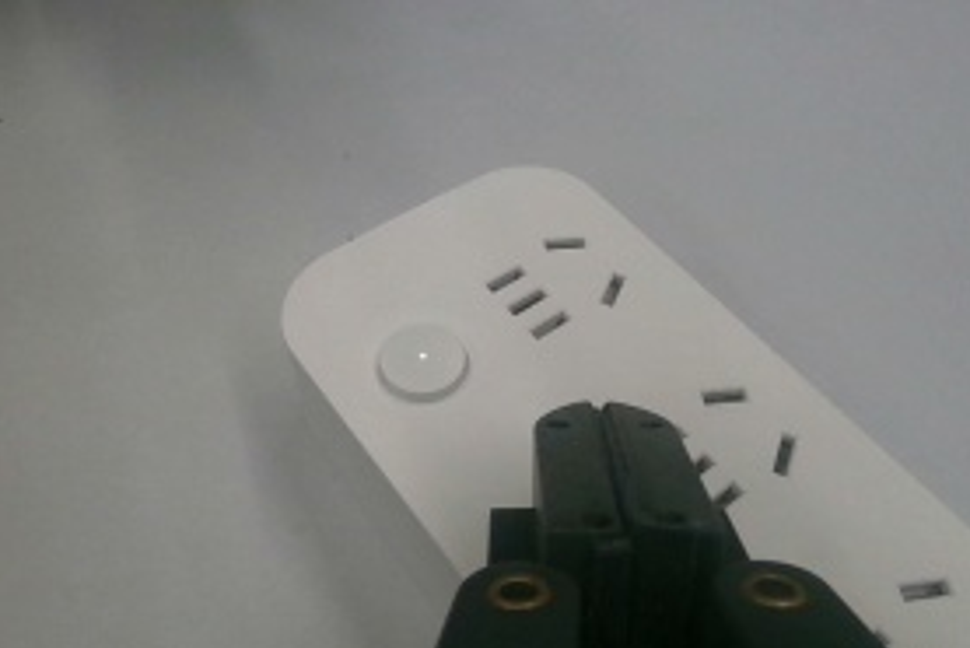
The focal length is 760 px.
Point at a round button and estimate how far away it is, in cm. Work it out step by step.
Location: (421, 362)
Opposite edges: (393, 393), (452, 333)
Size in the image = sqrt((452 - 393)^2 + (393 - 333)^2) = 84 px
Physical size: about 1.5 cm
Distance = focal length * physical size / size in the image = 760 * 1.5 / 84 = 13.6 cm
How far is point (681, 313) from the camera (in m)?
0.139
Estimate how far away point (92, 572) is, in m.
0.142
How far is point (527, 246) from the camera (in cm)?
14.6
